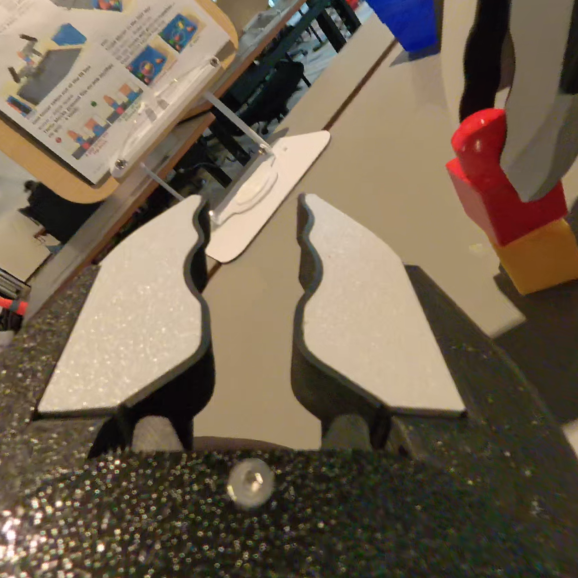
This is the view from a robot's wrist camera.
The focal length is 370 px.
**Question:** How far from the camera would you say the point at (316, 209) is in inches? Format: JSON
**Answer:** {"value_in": 4.6}

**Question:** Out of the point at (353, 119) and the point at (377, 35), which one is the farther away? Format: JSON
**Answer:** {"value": "point at (377, 35)"}

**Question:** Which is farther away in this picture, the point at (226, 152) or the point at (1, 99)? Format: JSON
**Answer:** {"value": "point at (226, 152)"}

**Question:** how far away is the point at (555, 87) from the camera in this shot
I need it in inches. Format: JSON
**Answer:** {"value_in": 4.5}

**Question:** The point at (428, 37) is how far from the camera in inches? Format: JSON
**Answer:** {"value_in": 17.0}

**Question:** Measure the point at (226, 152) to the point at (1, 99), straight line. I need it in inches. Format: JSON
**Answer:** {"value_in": 102.9}

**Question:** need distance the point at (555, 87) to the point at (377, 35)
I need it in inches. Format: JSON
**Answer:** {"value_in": 23.4}

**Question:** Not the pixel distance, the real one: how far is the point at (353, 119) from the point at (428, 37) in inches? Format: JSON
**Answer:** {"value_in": 5.1}

